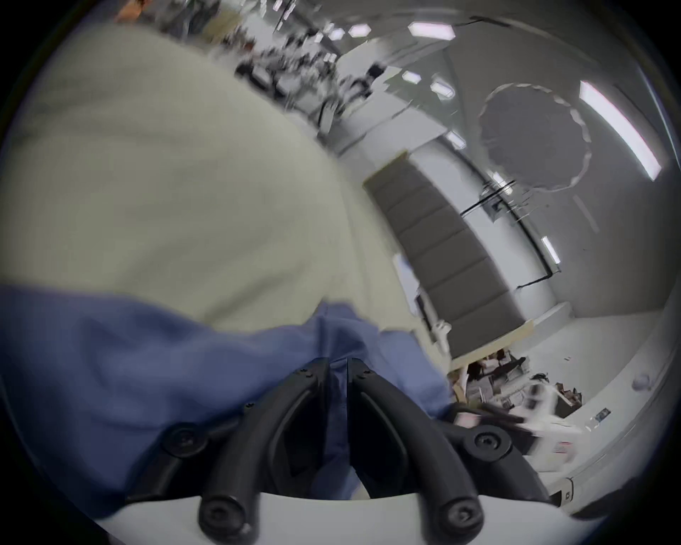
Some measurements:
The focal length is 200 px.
Estimate depth: the point at 372,308.
A. 60.3 centimeters
B. 30.0 centimeters
B
Looking at this photo, is the point at 449,356 or the point at 374,252 farther from where the picture was taken?
A. the point at 449,356
B. the point at 374,252
A
State how much farther from the camera the point at 310,207 is than the point at 230,238.
A. 11.7 centimeters
B. 8.3 centimeters
C. 16.7 centimeters
C
